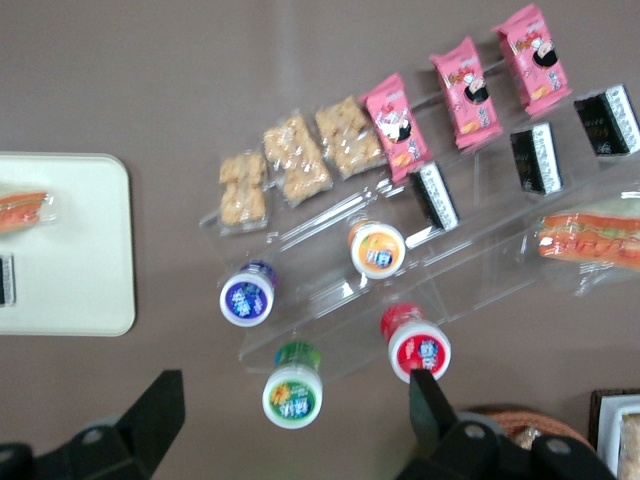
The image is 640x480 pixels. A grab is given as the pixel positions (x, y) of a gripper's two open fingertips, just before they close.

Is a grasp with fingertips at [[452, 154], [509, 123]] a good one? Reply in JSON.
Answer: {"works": false, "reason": "off_balance"}

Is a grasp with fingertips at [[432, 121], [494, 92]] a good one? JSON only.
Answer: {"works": true}

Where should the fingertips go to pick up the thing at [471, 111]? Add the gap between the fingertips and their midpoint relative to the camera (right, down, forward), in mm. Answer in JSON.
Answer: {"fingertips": [[429, 111], [492, 88]], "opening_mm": 89, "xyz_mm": [180, -187, 507]}

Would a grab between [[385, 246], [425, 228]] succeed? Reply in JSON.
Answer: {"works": false, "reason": "finger_hits_object"}

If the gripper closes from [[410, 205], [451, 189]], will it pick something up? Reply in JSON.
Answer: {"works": true}

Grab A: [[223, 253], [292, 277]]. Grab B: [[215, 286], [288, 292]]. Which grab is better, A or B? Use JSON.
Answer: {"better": "B", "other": "slips"}

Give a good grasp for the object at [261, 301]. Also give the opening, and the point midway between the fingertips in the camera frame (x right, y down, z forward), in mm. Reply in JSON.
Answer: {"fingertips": [[221, 273], [279, 311]], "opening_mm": 78, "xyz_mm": [-83, 59, 434]}

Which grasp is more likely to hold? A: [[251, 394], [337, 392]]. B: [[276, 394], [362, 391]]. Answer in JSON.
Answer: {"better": "A", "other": "finger_hits_object"}

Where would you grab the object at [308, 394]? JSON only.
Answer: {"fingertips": [[257, 380], [331, 390]]}

